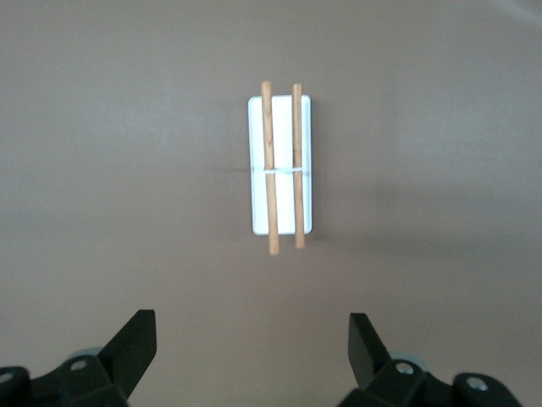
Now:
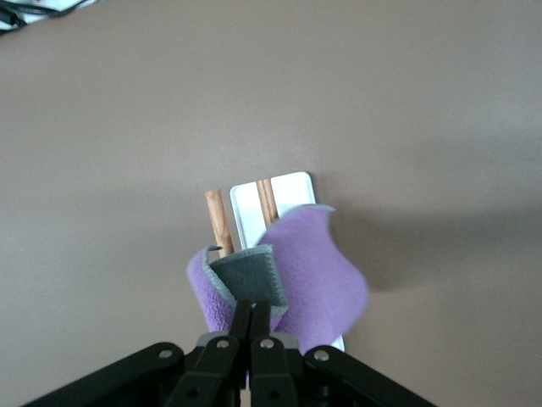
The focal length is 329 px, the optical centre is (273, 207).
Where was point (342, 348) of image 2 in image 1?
[310, 228]
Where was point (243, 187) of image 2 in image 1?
[259, 102]
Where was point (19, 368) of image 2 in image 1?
[2, 239]
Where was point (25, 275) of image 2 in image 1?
[27, 149]
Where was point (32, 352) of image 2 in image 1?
[21, 224]
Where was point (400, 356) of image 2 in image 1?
[347, 235]
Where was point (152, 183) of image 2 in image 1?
[182, 86]
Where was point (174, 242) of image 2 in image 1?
[192, 136]
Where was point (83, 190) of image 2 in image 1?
[111, 80]
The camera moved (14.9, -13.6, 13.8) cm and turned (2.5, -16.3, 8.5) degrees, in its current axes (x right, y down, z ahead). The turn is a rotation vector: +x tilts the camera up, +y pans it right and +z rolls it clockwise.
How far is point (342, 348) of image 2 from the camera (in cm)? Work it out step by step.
Match in image 1: (310, 228)
Lens distortion: small
Without the rotation = (310, 228) rotated by (-2.5, 16.3, -8.5) degrees = (415, 231)
Disparity in y = 231 - 348 = -117 px
Pixels from centre = 231 - 207 = 24 px
Depth = (focal length · move down - pixels from centre · move ahead) / disparity = (329 · (-13.6) - 24 · 13.8) / (-117) = (-4474.4 - 331.2) / (-117) = -4805.6 / (-117) = 41.1 cm
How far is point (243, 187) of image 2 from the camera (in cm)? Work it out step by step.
Match in image 1: (259, 102)
Lens distortion: small
Without the rotation = (259, 102) rotated by (-2.5, 16.3, -8.5) degrees = (339, 112)
Disparity in x = 339 - 243 = 96 px
Pixels from centre = 339 - 273 = 66 px
Depth = (focal length · move right - pixels from centre · move ahead) / disparity = (329 · 14.9 - 66 · 13.8) / 96 = (4902.1 - 910.8) / 96 = 3991.3 / 96 = 41.6 cm
